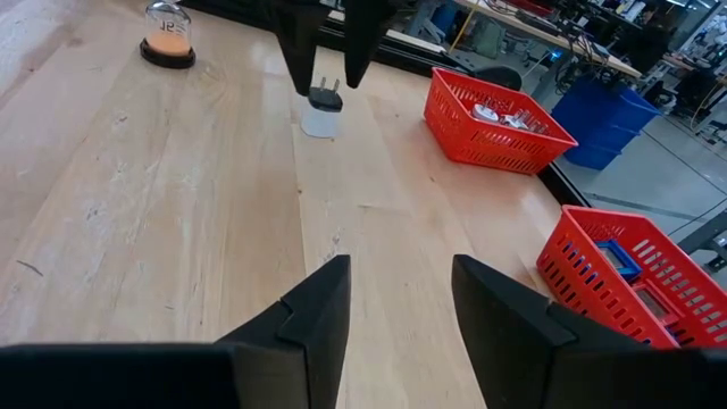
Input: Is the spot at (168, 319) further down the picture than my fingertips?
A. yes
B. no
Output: A
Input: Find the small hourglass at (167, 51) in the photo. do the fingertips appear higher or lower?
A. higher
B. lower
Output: B
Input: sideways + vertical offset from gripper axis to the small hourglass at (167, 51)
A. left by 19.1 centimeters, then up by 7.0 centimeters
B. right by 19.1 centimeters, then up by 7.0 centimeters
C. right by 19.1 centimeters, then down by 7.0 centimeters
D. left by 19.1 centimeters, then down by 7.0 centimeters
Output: A
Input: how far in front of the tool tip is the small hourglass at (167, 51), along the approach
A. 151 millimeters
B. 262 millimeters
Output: B
